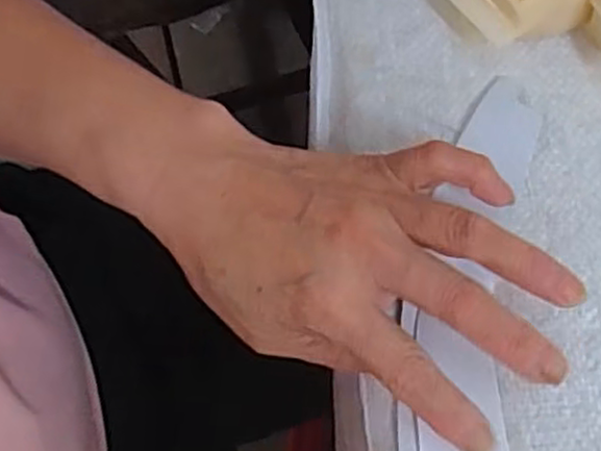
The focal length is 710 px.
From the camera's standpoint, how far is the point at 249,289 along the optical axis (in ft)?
0.83

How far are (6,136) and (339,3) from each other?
0.14m

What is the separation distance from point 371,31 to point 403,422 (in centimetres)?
16.5

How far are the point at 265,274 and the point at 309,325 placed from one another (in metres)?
0.02

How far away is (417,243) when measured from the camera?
245 millimetres

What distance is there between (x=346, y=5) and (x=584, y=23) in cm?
11.0

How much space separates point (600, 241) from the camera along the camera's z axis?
10.80 inches

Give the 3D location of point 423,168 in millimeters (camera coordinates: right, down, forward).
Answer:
(46, -21, 256)

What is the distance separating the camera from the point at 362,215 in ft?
0.80

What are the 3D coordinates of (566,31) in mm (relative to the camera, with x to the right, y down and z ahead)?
(119, -87, 297)

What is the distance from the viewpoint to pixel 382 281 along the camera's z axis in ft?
0.80

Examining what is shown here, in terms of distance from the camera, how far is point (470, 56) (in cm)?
30.0

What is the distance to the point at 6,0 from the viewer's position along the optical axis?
0.30 meters

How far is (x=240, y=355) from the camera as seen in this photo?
45.1 cm

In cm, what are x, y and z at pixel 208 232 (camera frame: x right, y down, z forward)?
(-2.9, 0.2, 25.9)

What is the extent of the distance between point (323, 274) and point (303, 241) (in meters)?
0.01

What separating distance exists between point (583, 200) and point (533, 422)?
9.0 cm

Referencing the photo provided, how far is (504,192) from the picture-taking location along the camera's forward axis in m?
0.26
